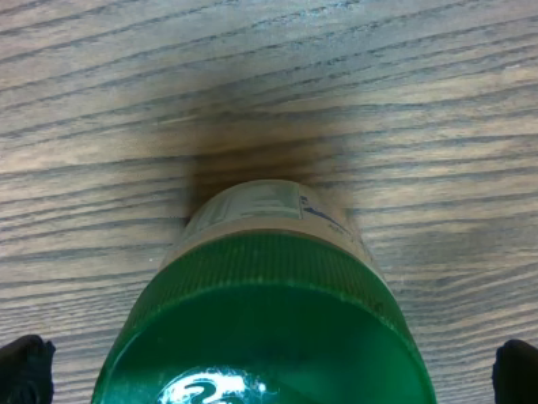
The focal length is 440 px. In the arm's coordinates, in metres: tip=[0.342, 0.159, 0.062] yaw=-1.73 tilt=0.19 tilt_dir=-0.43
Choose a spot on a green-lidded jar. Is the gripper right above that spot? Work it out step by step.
Green-lidded jar: at (265, 357)
Where the gripper would land: (283, 360)
Error right in the picture ≈ -0.003 m
Error up in the picture ≈ 0.014 m
Picture right, in the arm's axes = (cos(yaw), sin(yaw)) = (cos(-1.73), sin(-1.73)) = (-0.159, -0.987)
Picture up, in the arm's axes = (-sin(yaw), cos(yaw)) = (0.987, -0.159)
Move = error right × picture right + error up × picture up = -0.003 × (-0.159, -0.987) + 0.014 × (0.987, -0.159) = (0.014, 0.001) m
Goal = tip + move = (0.342, 0.159) + (0.014, 0.001) = (0.356, 0.160) m
Length of the move = √(0.014² + 0.001²) = 0.014 m
Lined up (within 0.02 m)? 0.014 < 0.02, so yes
